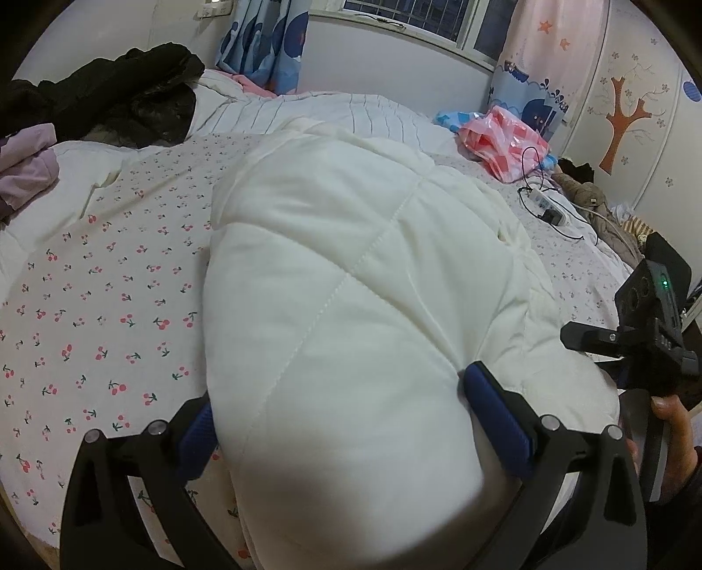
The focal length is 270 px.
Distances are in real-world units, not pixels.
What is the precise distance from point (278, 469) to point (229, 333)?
0.048 m

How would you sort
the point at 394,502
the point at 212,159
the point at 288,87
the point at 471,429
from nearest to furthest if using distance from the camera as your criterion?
the point at 394,502 → the point at 471,429 → the point at 212,159 → the point at 288,87

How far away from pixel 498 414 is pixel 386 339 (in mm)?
48

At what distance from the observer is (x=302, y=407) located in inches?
2.80

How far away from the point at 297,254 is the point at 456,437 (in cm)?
9.1

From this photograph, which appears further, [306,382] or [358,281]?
[358,281]

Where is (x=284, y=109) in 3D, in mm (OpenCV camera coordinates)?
(-203, -557, 670)

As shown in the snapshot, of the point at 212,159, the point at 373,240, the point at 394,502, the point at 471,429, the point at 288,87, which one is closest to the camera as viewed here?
the point at 394,502

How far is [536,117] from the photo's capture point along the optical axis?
907 millimetres

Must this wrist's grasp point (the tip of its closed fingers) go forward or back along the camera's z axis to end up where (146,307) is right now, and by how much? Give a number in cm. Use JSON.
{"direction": "forward", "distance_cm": 4.7}

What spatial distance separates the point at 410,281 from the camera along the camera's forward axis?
10.9 cm

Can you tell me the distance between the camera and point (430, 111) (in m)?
1.002

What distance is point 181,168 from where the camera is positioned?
410 millimetres

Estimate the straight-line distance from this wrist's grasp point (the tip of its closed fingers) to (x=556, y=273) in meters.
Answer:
0.472

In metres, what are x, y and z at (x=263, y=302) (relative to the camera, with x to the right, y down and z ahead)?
(-0.031, 0.004, 0.091)

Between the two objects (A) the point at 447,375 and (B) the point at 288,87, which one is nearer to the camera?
(A) the point at 447,375

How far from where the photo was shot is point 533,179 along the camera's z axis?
75.2cm

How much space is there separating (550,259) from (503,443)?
516mm

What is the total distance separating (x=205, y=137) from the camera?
1.749 feet

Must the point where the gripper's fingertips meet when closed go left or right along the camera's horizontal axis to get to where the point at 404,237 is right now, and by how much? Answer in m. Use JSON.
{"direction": "right", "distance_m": 0.023}

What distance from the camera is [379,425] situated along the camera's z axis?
0.242 ft

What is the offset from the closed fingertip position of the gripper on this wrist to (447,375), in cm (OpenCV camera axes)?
(3.7, -0.3, -3.5)

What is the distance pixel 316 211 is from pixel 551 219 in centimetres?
83.1

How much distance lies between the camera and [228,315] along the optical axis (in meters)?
0.091

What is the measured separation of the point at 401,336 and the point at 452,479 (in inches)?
2.22

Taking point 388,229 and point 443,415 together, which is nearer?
point 443,415

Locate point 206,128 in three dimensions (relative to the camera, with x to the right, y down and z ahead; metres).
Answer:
(-0.395, -0.447, 0.560)
